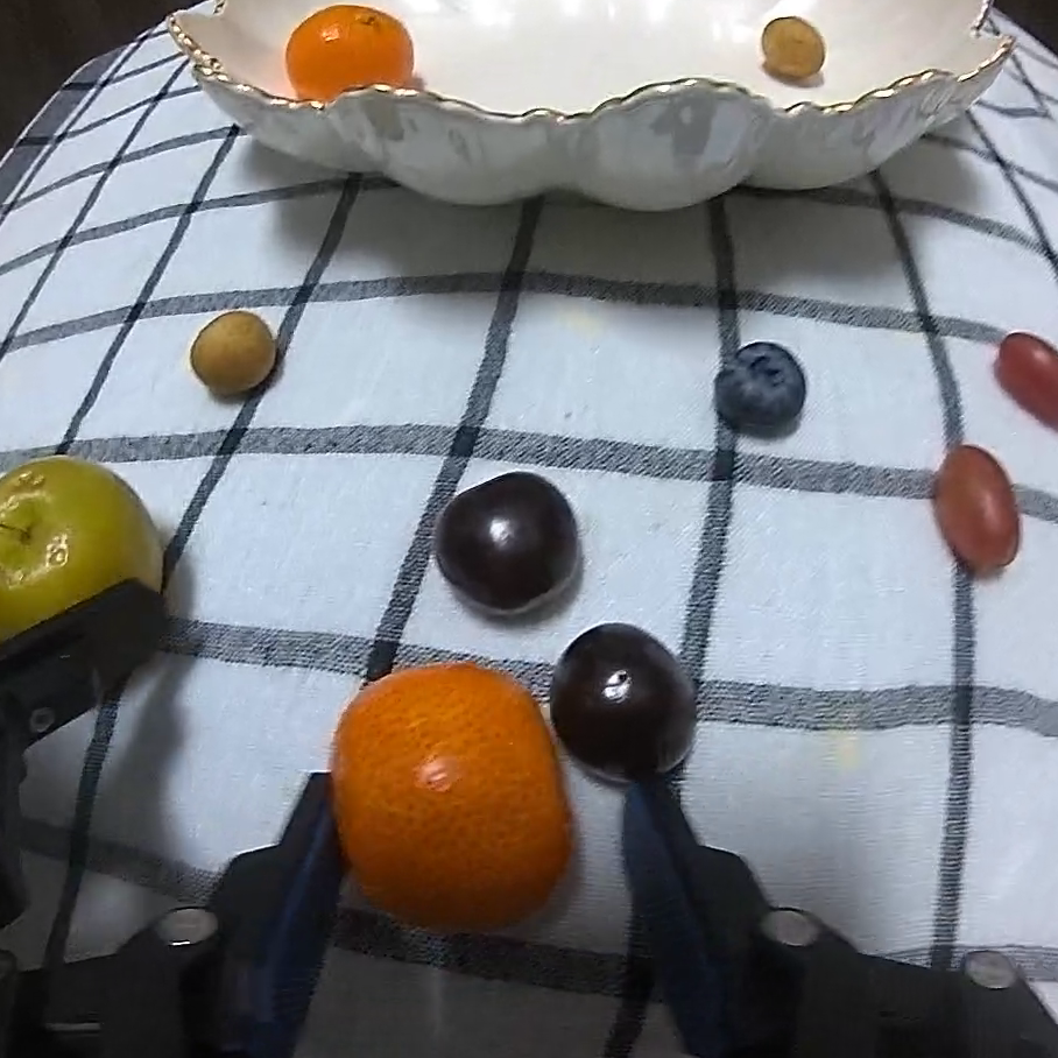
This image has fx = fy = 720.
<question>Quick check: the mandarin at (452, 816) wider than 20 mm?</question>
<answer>yes</answer>
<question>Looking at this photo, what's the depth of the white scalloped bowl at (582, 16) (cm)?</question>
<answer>23.6 cm</answer>
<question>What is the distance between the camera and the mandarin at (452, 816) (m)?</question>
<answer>0.097 m</answer>
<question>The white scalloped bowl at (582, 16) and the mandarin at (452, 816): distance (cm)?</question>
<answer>32.0 cm</answer>
